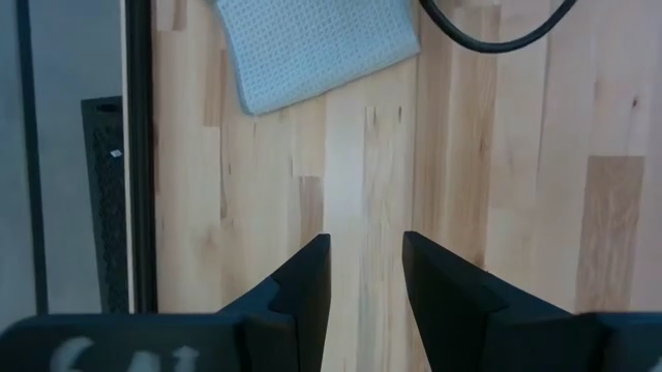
d(the surface at 585,203, the surface at 445,262) = 13.0 inches.
camera-to-surface at 431,253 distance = 3.4 inches.
sensor-to-surface at 585,203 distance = 12.8 inches.
camera-nearest of the surface at 445,262 and the surface at 66,166 = The surface at 445,262.
the surface at 369,339 or the surface at 64,79 in front = The surface at 369,339.
the surface at 101,54 distance from viewpoint = 55.9 inches.
3D distance between the surface at 64,79 and the surface at 431,253 = 75.4 inches.
